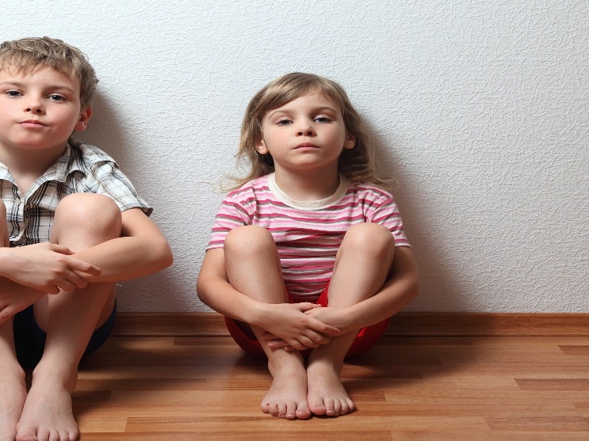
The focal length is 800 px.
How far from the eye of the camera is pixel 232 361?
137 cm

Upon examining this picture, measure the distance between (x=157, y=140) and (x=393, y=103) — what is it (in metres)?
0.44

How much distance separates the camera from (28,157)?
130cm

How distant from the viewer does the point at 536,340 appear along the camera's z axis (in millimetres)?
1512

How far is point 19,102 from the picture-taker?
124 cm

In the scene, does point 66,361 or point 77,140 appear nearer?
point 66,361

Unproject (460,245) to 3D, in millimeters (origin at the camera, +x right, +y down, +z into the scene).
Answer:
(315, 47, 1525)

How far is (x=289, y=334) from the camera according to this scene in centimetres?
121

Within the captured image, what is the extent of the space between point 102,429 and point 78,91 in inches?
21.8

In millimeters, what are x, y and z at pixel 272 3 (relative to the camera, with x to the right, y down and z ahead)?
(-39, -385, 1427)

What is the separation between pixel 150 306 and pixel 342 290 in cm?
46

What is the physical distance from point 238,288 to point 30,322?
32cm

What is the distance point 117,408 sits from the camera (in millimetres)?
1138

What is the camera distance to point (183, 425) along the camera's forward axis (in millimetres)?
1081

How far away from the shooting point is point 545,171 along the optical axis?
1.50 meters

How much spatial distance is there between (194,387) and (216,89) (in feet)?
1.76

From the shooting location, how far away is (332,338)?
122cm

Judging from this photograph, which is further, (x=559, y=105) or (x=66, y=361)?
(x=559, y=105)

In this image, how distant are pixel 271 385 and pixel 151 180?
18.5 inches

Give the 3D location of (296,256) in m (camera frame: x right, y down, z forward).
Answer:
(0.00, 0.06, 1.38)
